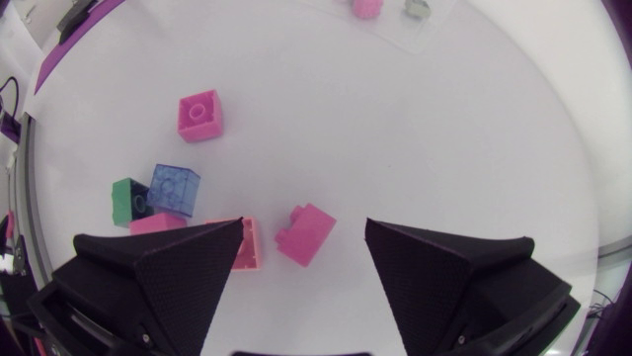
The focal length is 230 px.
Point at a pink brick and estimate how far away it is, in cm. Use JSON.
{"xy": [299, 240], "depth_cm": 11.5}
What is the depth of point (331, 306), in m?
0.13
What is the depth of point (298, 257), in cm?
11.2
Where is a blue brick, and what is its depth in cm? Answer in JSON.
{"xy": [174, 186], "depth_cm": 13.4}
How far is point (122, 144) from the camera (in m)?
0.16
